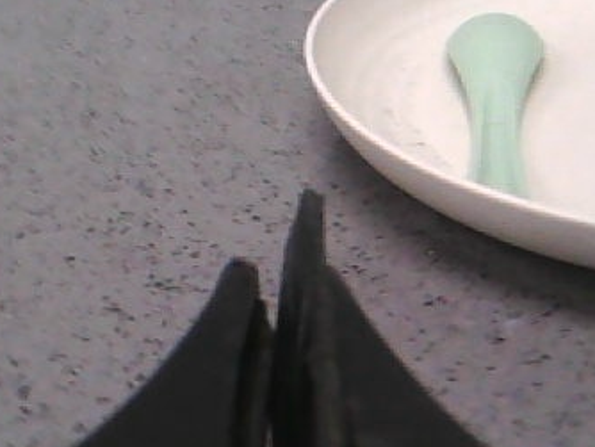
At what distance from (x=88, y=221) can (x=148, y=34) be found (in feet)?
0.479

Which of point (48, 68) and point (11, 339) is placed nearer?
point (11, 339)

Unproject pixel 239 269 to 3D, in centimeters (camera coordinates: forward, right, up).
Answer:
(11.6, -0.8, -0.6)

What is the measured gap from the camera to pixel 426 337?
8.40 inches

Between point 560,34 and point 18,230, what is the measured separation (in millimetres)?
220

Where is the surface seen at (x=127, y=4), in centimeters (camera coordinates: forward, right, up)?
(41.5, -8.3, 10.6)

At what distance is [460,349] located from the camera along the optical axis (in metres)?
0.209

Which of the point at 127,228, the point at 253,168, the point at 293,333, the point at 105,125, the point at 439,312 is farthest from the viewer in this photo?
the point at 105,125

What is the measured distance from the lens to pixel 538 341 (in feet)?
0.690

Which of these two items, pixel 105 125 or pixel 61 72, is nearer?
pixel 105 125

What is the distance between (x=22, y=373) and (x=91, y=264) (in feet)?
0.135

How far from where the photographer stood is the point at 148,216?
10.34 inches

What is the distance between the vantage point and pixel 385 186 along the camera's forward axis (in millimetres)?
270

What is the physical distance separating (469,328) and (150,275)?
85 millimetres

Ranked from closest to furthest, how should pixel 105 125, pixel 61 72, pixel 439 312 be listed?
1. pixel 439 312
2. pixel 105 125
3. pixel 61 72

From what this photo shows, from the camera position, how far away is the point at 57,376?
21.0 centimetres

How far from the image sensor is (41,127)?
0.314m

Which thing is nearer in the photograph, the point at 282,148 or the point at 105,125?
the point at 282,148

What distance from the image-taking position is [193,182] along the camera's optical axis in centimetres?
27.7

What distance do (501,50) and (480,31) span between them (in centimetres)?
1.8

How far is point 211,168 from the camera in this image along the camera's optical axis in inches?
11.15

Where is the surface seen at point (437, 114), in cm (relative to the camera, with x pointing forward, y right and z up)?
(30.1, 4.8, 3.8)

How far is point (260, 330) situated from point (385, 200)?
16.0 centimetres
